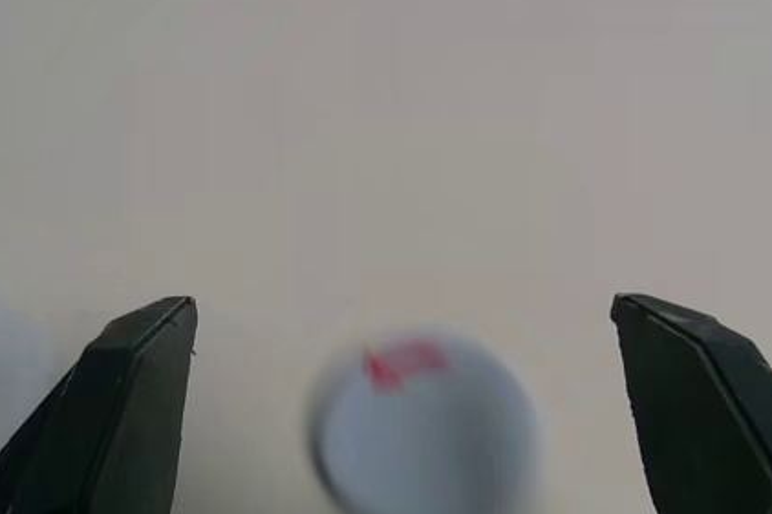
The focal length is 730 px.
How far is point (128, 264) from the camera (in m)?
0.202
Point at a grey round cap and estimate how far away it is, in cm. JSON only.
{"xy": [427, 434], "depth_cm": 16.6}
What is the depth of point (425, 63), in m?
0.249
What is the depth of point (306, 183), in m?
0.217
